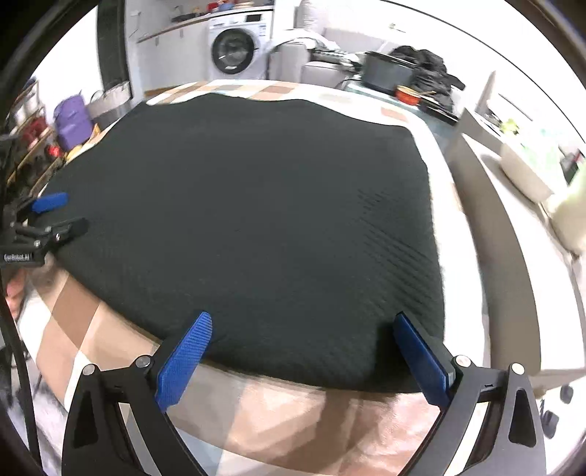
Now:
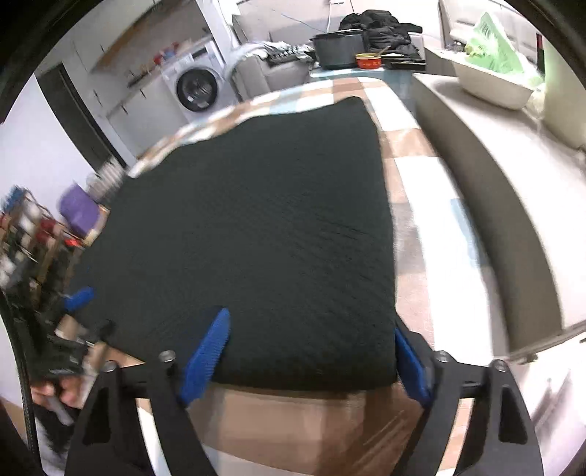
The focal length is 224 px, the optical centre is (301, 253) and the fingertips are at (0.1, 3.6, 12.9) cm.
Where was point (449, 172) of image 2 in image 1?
[471, 230]
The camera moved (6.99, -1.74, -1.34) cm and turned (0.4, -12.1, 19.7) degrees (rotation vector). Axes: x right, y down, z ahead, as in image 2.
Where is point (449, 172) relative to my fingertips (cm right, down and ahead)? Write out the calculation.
In image 1: (471, 230)
Lens distortion: too large to triangulate
Depth ≈ 17.4 cm
Right of the camera ≈ 14.4 cm
Down from the camera ≈ -8.0 cm
From the fingertips = (right, down, depth) − fingertips = (14.4, -8.0, 17.4) − (0.1, 3.6, 12.9) = (14.3, -11.6, 4.5) cm
Between the fingers? no
